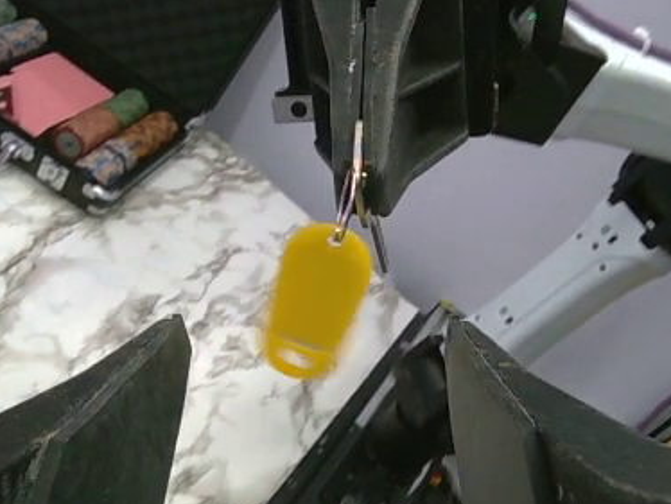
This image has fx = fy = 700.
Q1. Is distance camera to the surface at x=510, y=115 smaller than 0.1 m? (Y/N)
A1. N.

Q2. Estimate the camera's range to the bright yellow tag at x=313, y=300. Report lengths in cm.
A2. 17

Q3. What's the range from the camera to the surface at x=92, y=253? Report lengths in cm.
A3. 69

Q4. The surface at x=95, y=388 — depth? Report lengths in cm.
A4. 11

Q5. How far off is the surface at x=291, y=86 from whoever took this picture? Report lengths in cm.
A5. 25

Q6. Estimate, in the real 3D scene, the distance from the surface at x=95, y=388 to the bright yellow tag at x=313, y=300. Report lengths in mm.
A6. 76

